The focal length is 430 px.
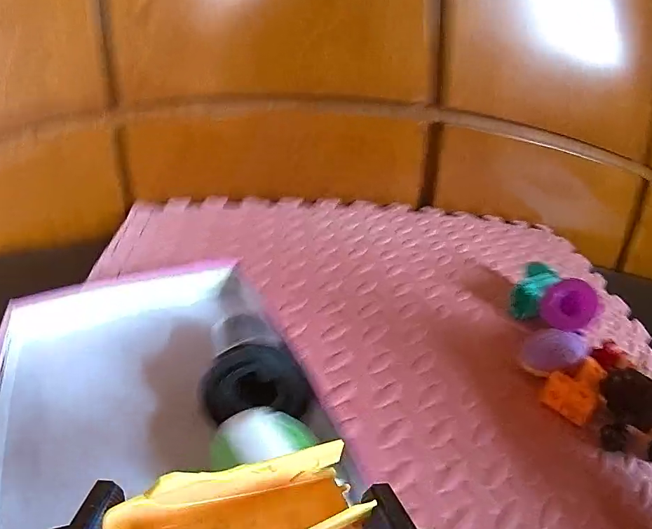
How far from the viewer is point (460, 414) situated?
257mm

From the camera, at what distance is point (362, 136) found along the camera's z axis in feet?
1.674

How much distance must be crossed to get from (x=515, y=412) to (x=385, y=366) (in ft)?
0.323

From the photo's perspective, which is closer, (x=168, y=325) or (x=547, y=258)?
(x=168, y=325)

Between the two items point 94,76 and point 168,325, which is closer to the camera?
point 168,325

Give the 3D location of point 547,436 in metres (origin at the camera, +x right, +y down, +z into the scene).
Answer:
(0.155, 0.102, 0.247)

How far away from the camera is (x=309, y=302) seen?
34.6 centimetres

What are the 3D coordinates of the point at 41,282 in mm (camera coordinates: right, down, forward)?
(-311, 4, 404)

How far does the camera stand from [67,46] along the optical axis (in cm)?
40.0

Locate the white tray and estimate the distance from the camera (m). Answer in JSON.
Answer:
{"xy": [76, 389], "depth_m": 0.232}

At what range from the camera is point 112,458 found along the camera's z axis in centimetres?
19.2

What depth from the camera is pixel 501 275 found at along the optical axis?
42.7cm

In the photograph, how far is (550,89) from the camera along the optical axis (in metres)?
0.487

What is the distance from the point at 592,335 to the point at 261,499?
0.381 meters

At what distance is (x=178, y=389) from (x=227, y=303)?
0.095m

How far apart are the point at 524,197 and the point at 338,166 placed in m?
0.267

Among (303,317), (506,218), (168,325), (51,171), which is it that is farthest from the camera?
(506,218)

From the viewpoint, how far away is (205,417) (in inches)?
8.91
